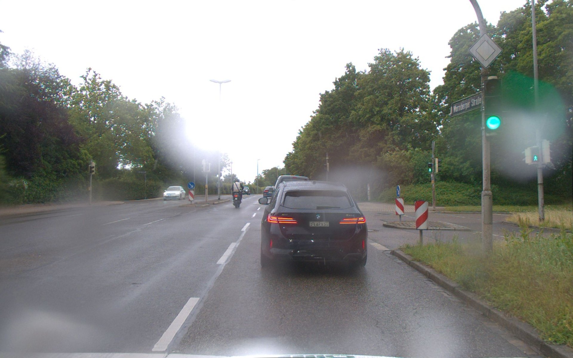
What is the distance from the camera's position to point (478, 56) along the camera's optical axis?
25.7ft

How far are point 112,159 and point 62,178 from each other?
34.6 meters

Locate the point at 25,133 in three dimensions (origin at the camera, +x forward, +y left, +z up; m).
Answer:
(26.94, 14.85, 2.29)

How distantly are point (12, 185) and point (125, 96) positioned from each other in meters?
38.4

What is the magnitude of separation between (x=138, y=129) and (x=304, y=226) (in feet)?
192

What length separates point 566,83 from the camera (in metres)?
29.1

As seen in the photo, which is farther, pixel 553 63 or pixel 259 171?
pixel 553 63

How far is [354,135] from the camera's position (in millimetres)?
51438

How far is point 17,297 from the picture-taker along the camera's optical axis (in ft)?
23.5

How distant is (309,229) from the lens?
7497mm

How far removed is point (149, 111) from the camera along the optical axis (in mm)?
68110

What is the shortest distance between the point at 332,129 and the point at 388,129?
8.17m

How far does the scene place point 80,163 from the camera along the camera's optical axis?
116 ft

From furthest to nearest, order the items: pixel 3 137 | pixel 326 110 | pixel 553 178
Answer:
pixel 326 110, pixel 553 178, pixel 3 137

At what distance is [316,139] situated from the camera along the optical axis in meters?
65.7

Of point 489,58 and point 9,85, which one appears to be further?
point 9,85

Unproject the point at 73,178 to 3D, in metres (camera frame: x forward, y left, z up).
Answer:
(33.88, 15.31, -0.16)

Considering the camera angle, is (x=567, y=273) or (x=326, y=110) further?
(x=326, y=110)

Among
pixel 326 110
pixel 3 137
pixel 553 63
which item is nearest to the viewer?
pixel 3 137

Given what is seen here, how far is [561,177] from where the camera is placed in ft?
122

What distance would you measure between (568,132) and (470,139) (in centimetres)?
642

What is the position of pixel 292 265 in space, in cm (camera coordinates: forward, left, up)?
(751, -1, -134)

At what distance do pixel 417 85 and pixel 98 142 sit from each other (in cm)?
3426
